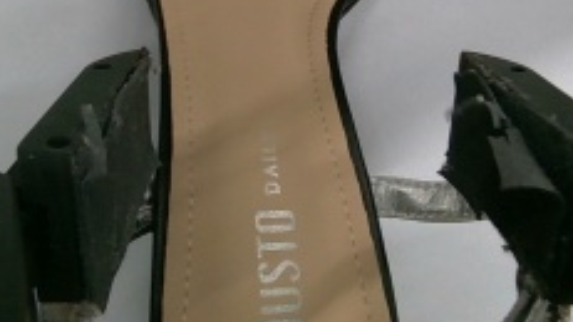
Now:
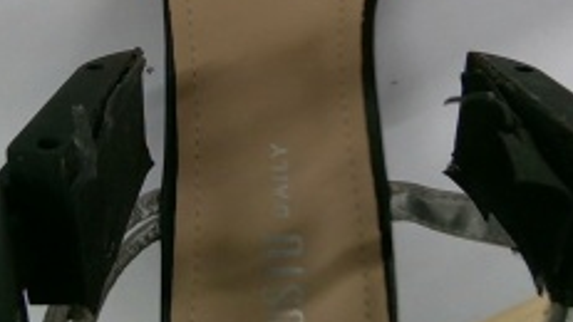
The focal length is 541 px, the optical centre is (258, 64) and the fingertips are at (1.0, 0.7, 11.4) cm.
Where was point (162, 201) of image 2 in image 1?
[155, 195]
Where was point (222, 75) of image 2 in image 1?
[211, 88]
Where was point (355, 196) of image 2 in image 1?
[342, 194]
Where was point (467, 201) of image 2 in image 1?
[444, 184]
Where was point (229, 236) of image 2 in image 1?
[223, 229]
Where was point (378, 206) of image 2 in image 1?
[364, 205]
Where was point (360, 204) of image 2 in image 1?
[348, 202]
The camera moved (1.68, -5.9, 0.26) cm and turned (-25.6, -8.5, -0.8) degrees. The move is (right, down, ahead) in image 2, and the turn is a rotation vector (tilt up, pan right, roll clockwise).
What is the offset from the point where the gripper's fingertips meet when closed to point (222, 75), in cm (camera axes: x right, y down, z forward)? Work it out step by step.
Match in image 1: (211, 88)
Lens distortion: small
With the camera's turn undone = (211, 88) rotated by (25.6, 8.5, 0.8) degrees = (294, -167)
Disparity in y = -167 − 75 = -242 px
Pixels from centre = -167 − 64 = -231 px
Depth = (focal length × move down − pixels from centre × move ahead) / disparity = (541 × (-5.9) − (-231) × 0.26) / (-242) = (-3191.9 − (-60.06)) / (-242) = -3131.84 / (-242) = 12.9 cm
Right of the camera = (x − centre x) × depth / focal length = (222 − 258) × 12.9 / 541 = -0.9 cm
Down from the camera = (y − centre y) × depth / focal length = (75 − 64) × 12.9 / 541 = 0.3 cm
Offset = (right, down, depth) − fingertips = (-0.9, 0.3, 12.9) − (1.0, 0.7, 11.4) = (-1.9, -0.4, 1.5) cm
Is that point where the fingertips would close? no
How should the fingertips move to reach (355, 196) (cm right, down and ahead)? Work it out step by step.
Match in image 1: (342, 194)
Lens distortion: small
With the camera's turn undone = (342, 194) rotated by (25.6, 8.5, 0.8) degrees = (427, -50)
Disparity in y = -50 − 196 = -246 px
Pixels from centre = -50 − 64 = -114 px
Depth = (focal length × move down − pixels from centre × move ahead) / disparity = (541 × (-5.9) − (-114) × 0.26) / (-246) = (-3191.9 − (-29.64)) / (-246) = -3162.26 / (-246) = 12.9 cm
Right of the camera = (x − centre x) × depth / focal length = (355 − 258) × 12.9 / 541 = 2.3 cm
Down from the camera = (y − centre y) × depth / focal length = (196 − 64) × 12.9 / 541 = 3.1 cm
Offset = (right, down, depth) − fingertips = (2.3, 3.1, 12.9) − (1.0, 0.7, 11.4) = (1.3, 2.4, 1.5) cm
Is that point where the fingertips would close? no
